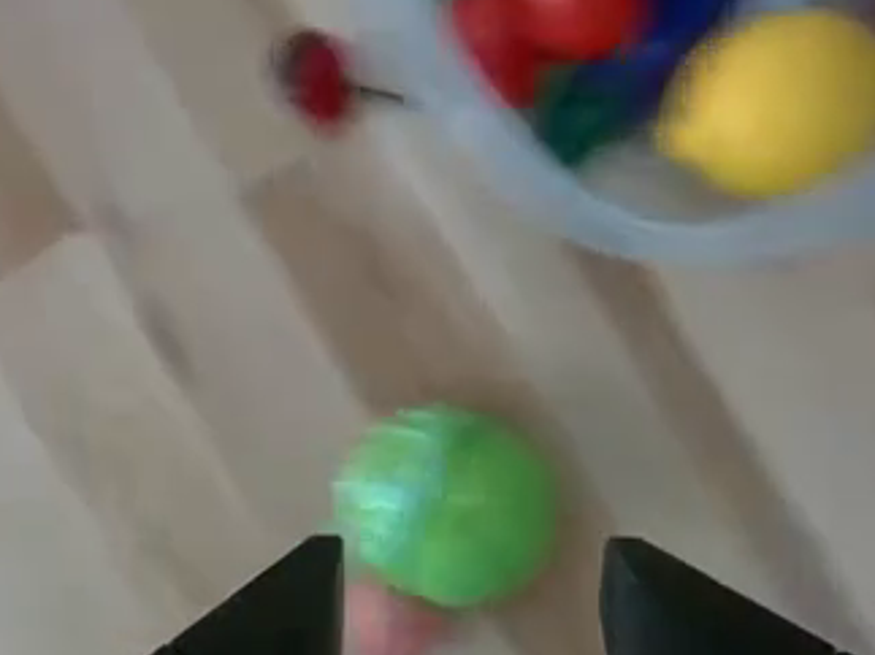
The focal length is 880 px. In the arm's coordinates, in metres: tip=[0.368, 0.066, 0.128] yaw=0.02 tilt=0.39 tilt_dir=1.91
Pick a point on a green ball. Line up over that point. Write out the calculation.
Green ball: pixel (445, 502)
Going straight down, the gripper lands at: (508, 519)
Gap right in the picture ≈ -0.014 m
Gap up in the picture ≈ 0.004 m
Picture right, in the arm's axes = (cos(yaw), sin(yaw)) = (cos(0.02), sin(0.02)) = (1.000, 0.020)
Picture up, in the arm's axes = (-sin(yaw), cos(yaw)) = (-0.020, 1.000)
Move = gap right × picture right + gap up × picture up = -0.014 × (1.000, 0.020) + 0.004 × (-0.020, 1.000) = (-0.014, 0.004) m
Target = tip + move = (0.368, 0.066) + (-0.014, 0.004) = (0.354, 0.070) m
Distance to move = √((-0.014)² + 0.004²) = 0.015 m
Lined up already (within 0.02 m)? 0.015 < 0.02, so yes
